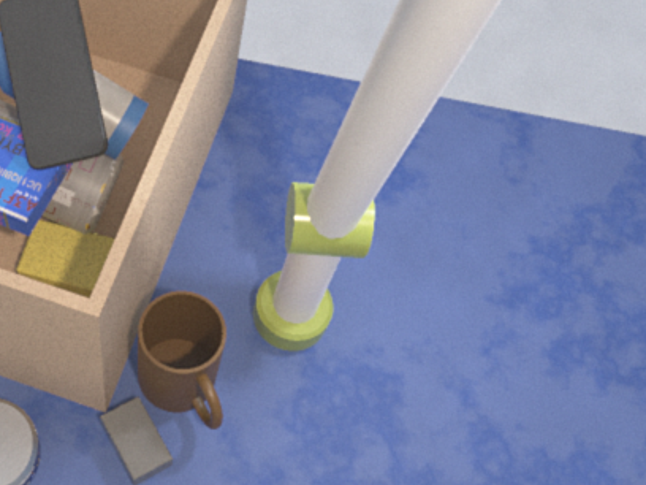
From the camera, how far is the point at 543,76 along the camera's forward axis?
192.8 centimetres

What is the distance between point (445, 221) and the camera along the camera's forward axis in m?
0.961

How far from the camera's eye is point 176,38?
91.9 cm

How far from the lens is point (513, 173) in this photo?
3.294 feet

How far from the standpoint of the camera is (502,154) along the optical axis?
1.013 m

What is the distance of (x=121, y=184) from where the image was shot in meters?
0.906

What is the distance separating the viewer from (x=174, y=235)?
887 millimetres
